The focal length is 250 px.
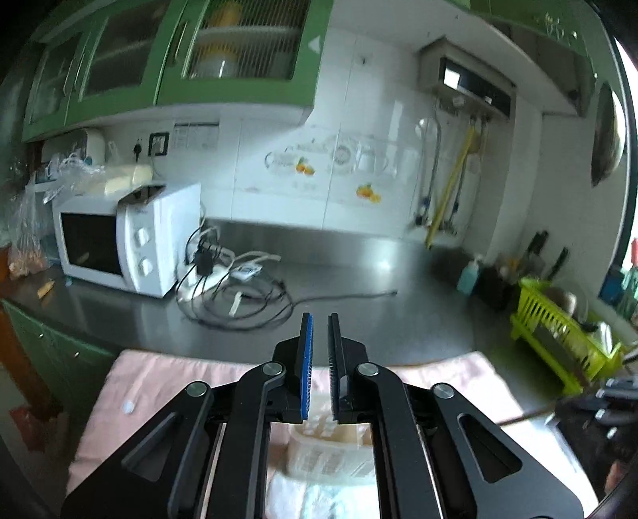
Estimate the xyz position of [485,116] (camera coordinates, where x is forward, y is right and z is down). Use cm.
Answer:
(67.7, 63.5, -54.9)

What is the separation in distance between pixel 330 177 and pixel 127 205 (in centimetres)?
63.9

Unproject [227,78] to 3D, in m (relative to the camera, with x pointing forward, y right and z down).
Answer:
(0.387, -0.198, -0.376)

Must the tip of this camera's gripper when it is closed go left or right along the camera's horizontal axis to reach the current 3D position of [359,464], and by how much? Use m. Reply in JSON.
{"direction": "right", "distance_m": 0.039}

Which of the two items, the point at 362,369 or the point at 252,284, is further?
the point at 252,284

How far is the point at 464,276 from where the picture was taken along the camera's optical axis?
866 mm

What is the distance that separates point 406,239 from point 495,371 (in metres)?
0.626

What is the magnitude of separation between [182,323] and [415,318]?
61.2 cm

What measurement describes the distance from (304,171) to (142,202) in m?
0.535

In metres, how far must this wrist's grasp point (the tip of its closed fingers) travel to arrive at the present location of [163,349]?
0.434

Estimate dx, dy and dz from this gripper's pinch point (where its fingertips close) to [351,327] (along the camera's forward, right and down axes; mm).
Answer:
(452, 74, 135)

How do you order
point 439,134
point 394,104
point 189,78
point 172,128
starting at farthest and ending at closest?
point 439,134, point 394,104, point 172,128, point 189,78

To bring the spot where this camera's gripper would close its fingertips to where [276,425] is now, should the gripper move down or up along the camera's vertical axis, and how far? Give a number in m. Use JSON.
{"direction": "down", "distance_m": 0.212}

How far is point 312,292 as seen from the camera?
707 millimetres

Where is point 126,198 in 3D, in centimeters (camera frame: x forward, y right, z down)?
(39.9, -42.5, -12.9)

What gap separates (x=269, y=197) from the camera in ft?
2.687

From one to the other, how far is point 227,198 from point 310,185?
294mm

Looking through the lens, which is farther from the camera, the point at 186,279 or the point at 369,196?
the point at 369,196

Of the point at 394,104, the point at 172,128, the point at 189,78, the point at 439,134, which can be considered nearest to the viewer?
the point at 189,78

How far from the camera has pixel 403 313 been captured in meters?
0.677

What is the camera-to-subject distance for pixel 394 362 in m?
0.480

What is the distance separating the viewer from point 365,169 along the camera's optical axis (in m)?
0.825

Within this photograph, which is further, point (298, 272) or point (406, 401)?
point (298, 272)

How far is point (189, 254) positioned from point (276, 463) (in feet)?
1.689

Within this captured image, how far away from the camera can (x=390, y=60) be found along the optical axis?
0.655 metres

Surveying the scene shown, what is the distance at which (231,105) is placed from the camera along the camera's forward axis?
446mm

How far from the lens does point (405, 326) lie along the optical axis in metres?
0.613
